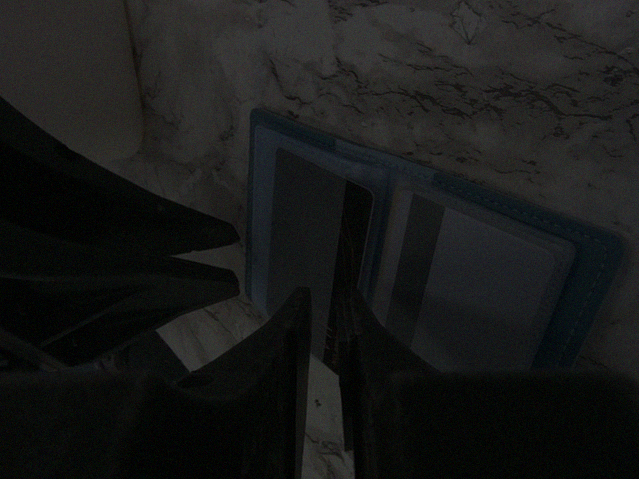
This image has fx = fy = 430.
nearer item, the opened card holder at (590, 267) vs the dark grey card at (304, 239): The opened card holder
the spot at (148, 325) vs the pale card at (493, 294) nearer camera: The pale card at (493, 294)
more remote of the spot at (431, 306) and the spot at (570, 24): The spot at (431, 306)
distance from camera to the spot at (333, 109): 7 inches
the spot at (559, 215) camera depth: 4 inches
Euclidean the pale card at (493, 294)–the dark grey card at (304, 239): 3 inches
